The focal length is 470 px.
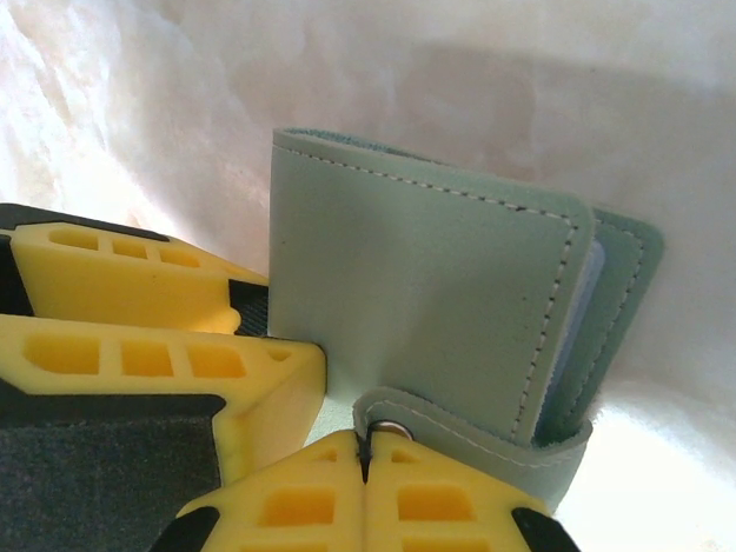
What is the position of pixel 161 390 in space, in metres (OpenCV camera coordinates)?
(-0.031, 0.017, 0.069)

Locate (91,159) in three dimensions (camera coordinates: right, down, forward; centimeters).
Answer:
(-10.9, -4.6, 18.0)

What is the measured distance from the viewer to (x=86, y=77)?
0.17 m

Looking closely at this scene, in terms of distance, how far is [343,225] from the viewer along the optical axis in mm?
91

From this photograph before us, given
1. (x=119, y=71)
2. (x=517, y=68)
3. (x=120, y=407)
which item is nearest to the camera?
(x=120, y=407)

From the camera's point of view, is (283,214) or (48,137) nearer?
(283,214)

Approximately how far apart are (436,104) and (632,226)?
0.146 feet

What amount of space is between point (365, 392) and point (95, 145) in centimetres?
15.1

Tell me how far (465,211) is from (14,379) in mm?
68

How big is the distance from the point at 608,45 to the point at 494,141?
2.4 cm

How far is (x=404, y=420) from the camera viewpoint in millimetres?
88

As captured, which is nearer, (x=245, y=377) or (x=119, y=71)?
(x=245, y=377)

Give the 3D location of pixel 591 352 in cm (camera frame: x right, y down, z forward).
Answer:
(4.2, 1.4, 8.6)

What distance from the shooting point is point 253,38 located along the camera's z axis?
0.386ft

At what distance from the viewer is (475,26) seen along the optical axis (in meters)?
0.09

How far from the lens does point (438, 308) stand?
0.08 m

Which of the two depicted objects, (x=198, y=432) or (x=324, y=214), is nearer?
(x=198, y=432)

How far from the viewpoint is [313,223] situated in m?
0.10

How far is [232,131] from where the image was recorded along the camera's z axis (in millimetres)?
131

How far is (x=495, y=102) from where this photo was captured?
3.51 inches

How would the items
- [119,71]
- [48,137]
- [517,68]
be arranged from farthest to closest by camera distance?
[48,137] > [119,71] > [517,68]
